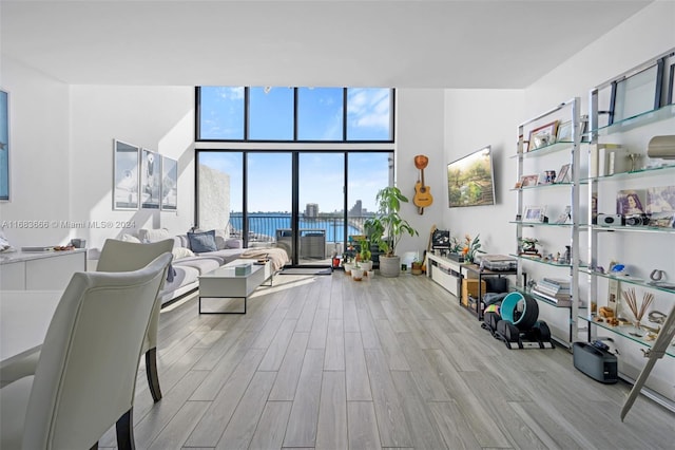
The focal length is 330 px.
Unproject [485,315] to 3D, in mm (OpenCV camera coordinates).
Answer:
(1455, 885, 3270)

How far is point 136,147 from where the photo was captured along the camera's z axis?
497cm

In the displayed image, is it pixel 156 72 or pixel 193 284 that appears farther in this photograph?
pixel 193 284

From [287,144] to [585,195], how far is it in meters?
5.35

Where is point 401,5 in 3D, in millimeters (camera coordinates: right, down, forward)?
(418, -1435, 2184)

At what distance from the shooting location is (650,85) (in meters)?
2.10

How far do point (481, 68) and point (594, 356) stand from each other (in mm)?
2527

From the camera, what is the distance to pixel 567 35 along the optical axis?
251 cm

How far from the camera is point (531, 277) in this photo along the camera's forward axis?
3.50 metres

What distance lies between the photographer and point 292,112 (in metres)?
6.93

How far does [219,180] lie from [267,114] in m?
1.68

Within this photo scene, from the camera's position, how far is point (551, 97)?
315 centimetres

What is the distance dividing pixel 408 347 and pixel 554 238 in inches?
67.3

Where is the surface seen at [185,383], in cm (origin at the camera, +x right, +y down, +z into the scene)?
(-99, 103, 216)

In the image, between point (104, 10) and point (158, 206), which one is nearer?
point (104, 10)

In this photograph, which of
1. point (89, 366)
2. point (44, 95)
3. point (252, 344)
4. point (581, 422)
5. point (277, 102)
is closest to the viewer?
point (89, 366)

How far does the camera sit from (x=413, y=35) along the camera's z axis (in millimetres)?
2551

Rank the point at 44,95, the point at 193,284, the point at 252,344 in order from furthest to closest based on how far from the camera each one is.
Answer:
the point at 193,284, the point at 44,95, the point at 252,344

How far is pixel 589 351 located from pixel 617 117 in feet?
5.40

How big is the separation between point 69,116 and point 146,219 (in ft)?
6.02

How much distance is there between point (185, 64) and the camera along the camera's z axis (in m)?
3.07

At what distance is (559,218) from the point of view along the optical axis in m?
2.93

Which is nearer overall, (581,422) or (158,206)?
(581,422)
